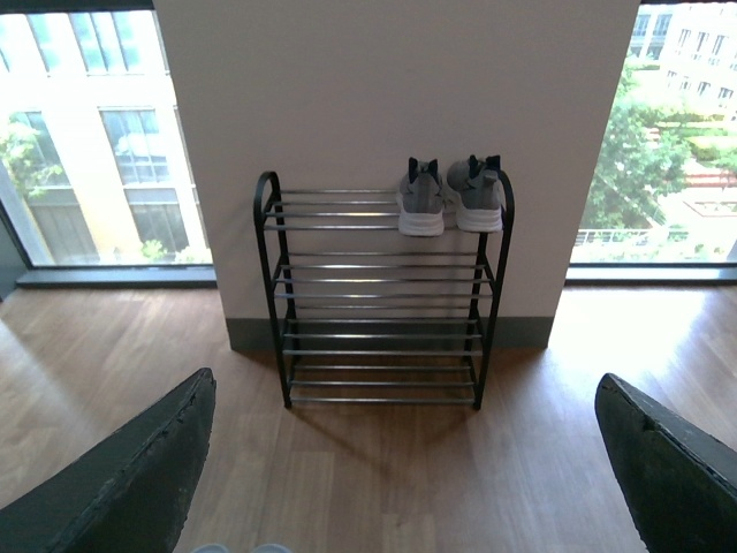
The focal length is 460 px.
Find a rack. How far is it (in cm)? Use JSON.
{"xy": [377, 319], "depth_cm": 114.7}
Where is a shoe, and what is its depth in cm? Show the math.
Position in the image: (472, 189)
Edges: (470, 157), (473, 230)
Apparent span = sqrt((473 - 470)^2 + (230 - 157)^2) = 73 px
Real span: about 13.8 cm
Depth = focal length * real span / apparent span = 460 * 13.8 / 73 = 87.0 cm
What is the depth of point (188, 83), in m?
0.861
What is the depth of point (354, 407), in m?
1.077
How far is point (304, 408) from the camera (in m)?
1.075
